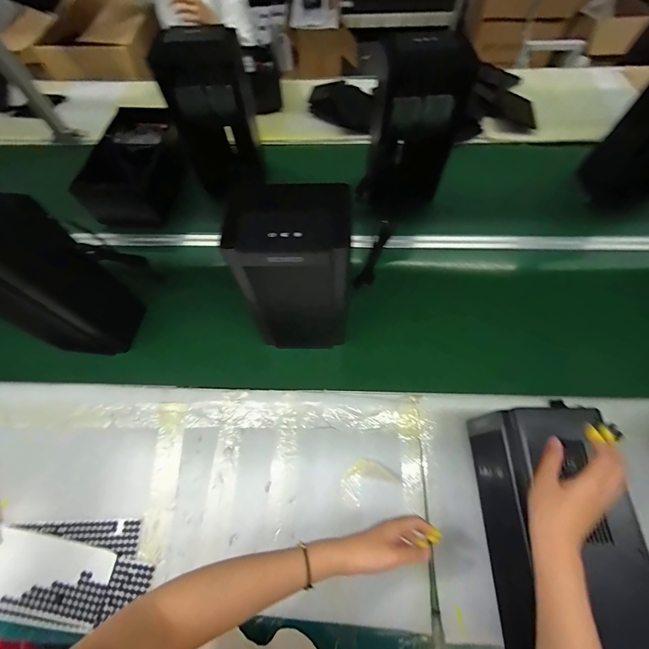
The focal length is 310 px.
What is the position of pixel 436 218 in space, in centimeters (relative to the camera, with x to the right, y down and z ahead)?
(33.6, -31.7, 94.2)

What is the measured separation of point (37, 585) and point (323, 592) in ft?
1.647

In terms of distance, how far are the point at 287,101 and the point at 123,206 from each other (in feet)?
2.291

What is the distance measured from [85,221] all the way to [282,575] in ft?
3.259

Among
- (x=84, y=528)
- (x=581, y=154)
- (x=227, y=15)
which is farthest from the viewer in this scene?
(x=227, y=15)

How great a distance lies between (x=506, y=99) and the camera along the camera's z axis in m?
1.148

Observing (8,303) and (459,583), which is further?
(8,303)

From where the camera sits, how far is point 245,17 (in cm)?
117.7

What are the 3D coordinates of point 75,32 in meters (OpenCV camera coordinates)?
(-1.048, -1.229, 1.327)

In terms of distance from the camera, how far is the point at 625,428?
0.647 m

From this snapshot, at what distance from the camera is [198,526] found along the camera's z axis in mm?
592

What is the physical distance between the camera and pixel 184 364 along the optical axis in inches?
35.58

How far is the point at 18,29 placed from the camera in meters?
1.205

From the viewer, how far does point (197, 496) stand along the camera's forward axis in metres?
0.613

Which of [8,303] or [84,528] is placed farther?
[8,303]

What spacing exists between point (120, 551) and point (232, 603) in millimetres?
380

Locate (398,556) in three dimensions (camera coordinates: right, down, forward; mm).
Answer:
(94, 293, 398)

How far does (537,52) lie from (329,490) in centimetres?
186.3

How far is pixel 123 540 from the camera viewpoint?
0.582 metres

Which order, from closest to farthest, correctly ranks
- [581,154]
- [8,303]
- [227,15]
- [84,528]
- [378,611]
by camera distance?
[378,611]
[84,528]
[8,303]
[581,154]
[227,15]

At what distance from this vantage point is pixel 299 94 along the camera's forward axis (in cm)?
116.9

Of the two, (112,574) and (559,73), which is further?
(559,73)

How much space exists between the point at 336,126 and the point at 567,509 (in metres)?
1.195
